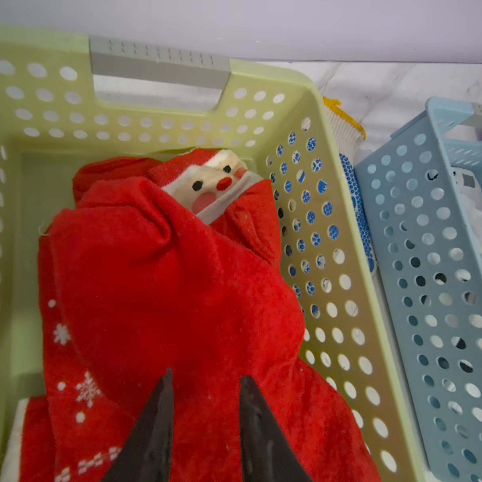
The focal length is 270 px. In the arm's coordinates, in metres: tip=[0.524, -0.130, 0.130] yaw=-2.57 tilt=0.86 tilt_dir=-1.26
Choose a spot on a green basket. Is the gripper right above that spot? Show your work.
Green basket: pixel (156, 58)
Spot straight below the gripper: (194, 382)
Gap right in the image ≈ -0.027 m
Gap up in the image ≈ 0.153 m
Image right, in the arm's axes = (cos(yaw), sin(yaw)) = (cos(-2.57), sin(-2.57)) = (-0.841, -0.541)
Image up, in the arm's axes = (-sin(yaw), cos(yaw)) = (0.541, -0.841)
Move = gap right × image right + gap up × image up = -0.027 × (-0.841, -0.541) + 0.153 × (0.541, -0.841) = (0.105, -0.114) m
Target = tip + move = (0.524, -0.130) + (0.105, -0.114) = (0.629, -0.244) m
Length of the move = √(0.105² + (-0.114)²) = 0.155 m
Lined up (within 0.02 m)? 0.155 ≥ 0.02, so no
